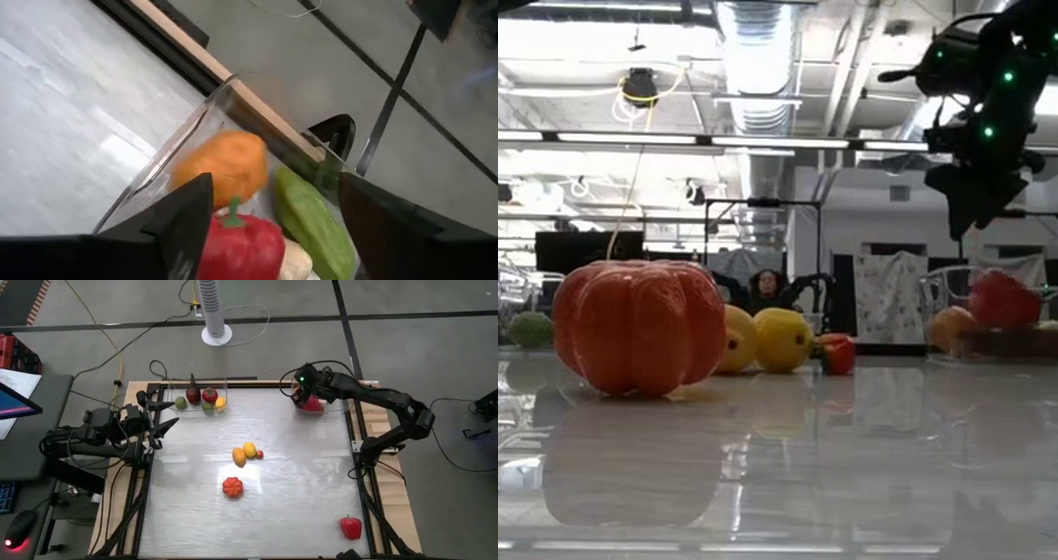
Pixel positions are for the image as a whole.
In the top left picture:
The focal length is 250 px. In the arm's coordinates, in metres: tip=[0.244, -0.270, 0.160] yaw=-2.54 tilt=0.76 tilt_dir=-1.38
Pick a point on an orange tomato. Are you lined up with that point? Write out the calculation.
Orange tomato: pixel (221, 170)
Going straight down, the gripper lands at: (220, 203)
Error right in the picture: about 0.000 m
Error up in the picture: about 0.026 m
Picture right, in the arm's axes = (cos(yaw), sin(yaw)) = (cos(-2.54), sin(-2.54)) = (-0.824, -0.566)
Picture up, in the arm's axes = (-sin(yaw), cos(yaw)) = (0.566, -0.824)
Move = error right * picture right + error up * picture up = 0.000 * (-0.824, -0.566) + 0.026 * (0.566, -0.824) = (0.015, -0.021) m
Goal = tip + move = (0.244, -0.270) + (0.015, -0.021) = (0.259, -0.291) m
Length of the move = sqrt(0.015^2 + (-0.021)^2) = 0.026 m
Lined up (within 0.02 m)? 0.026 >= 0.02, so no
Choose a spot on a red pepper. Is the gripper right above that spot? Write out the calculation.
Red pepper: pixel (242, 248)
Going straight down, the gripper lands at: (220, 203)
Error right in the picture: about 0.009 m
Error up in the picture: about -0.031 m
Picture right, in the arm's axes = (cos(yaw), sin(yaw)) = (cos(-2.54), sin(-2.54)) = (-0.824, -0.566)
Picture up, in the arm's axes = (-sin(yaw), cos(yaw)) = (0.566, -0.824)
Move = error right * picture right + error up * picture up = 0.009 * (-0.824, -0.566) + (-0.031) * (0.566, -0.824) = (-0.025, 0.020) m
Goal = tip + move = (0.244, -0.270) + (-0.025, 0.020) = (0.219, -0.250) m
Length of the move = sqrt((-0.025)^2 + 0.020^2) = 0.032 m
Lined up (within 0.02 m)? 0.032 >= 0.02, so no
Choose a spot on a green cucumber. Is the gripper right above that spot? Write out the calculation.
Green cucumber: pixel (308, 221)
Going straight down, the gripper lands at: (220, 203)
Error right in the picture: about 0.087 m
Error up in the picture: about -0.013 m
Picture right, in the arm's axes = (cos(yaw), sin(yaw)) = (cos(-2.54), sin(-2.54)) = (-0.824, -0.566)
Picture up, in the arm's axes = (-sin(yaw), cos(yaw)) = (0.566, -0.824)
Move = error right * picture right + error up * picture up = 0.087 * (-0.824, -0.566) + (-0.013) * (0.566, -0.824) = (-0.079, -0.039) m
Goal = tip + move = (0.244, -0.270) + (-0.079, -0.039) = (0.165, -0.309) m
Length of the move = sqrt((-0.079)^2 + (-0.039)^2) = 0.088 m
Lined up (within 0.02 m)? 0.088 >= 0.02, so no
